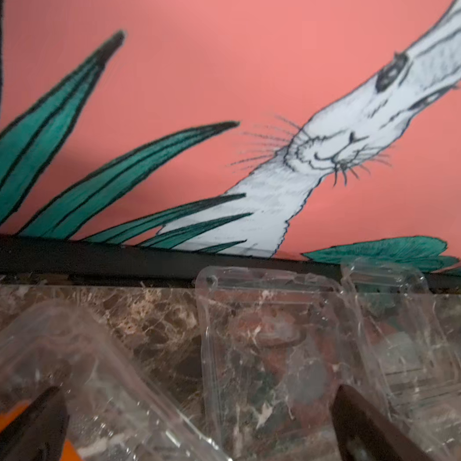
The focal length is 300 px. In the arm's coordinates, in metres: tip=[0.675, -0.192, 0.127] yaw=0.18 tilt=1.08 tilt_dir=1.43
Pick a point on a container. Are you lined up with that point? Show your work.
Container: pixel (278, 321)
Spot straight below the gripper: (110, 407)
Offset right in the image ~ 0.136 m
Offset up in the image ~ 0.063 m
Image right, in the arm's axes = (cos(yaw), sin(yaw)) = (cos(0.18), sin(0.18)) = (0.984, 0.179)
Image up, in the arm's axes = (-sin(yaw), cos(yaw)) = (-0.179, 0.984)
Move = offset right * image right + offset up * image up = 0.136 * (0.984, 0.179) + 0.063 * (-0.179, 0.984) = (0.123, 0.086) m
Goal = tip + move = (0.675, -0.192) + (0.123, 0.086) = (0.798, -0.106) m
Length of the move = sqrt(0.123**2 + 0.086**2) = 0.150 m
Lined up (within 0.02 m)? 0.150 >= 0.02, so no
